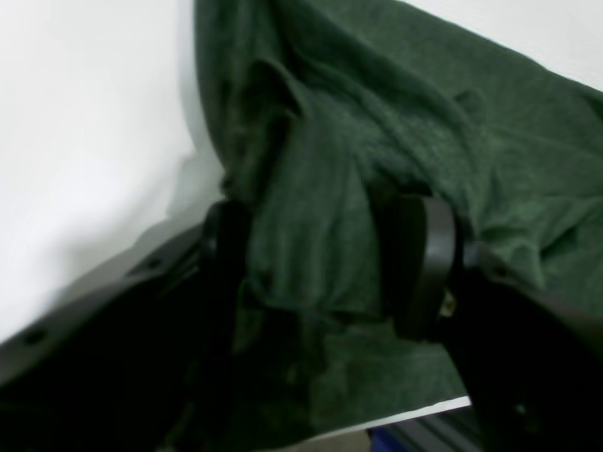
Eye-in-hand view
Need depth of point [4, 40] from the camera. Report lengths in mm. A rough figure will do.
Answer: 94 millimeters
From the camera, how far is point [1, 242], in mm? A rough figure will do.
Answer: 101 millimeters
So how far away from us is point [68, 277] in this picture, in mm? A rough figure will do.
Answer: 108 millimeters
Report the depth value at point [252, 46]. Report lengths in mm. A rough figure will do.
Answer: 107 millimeters
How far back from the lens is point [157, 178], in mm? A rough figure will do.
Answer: 113 millimeters
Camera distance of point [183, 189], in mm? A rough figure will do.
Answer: 117 millimeters
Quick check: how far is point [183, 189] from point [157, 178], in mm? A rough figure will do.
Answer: 8 millimeters
